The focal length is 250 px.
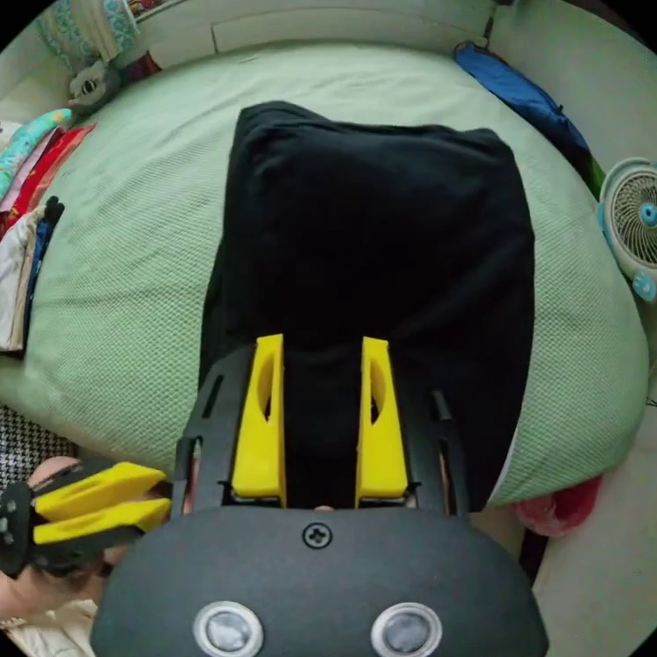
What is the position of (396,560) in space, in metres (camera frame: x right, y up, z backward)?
(0.014, -0.048, -0.035)

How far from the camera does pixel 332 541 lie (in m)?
0.04

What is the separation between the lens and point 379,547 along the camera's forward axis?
0.04 metres

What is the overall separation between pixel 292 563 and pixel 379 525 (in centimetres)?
2.0

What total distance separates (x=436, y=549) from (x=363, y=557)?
17mm

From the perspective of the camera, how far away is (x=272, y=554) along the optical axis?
3.7cm

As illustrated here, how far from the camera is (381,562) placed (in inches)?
1.39

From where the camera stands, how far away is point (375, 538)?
4.0cm

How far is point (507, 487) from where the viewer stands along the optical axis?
0.811 ft

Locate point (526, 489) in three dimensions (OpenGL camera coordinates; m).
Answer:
(0.296, -0.230, -0.242)

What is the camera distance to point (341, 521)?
0.04 m

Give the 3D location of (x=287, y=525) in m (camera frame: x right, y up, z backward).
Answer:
(-0.009, -0.042, -0.042)

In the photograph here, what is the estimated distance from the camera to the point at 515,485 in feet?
0.81

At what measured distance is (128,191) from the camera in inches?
10.70
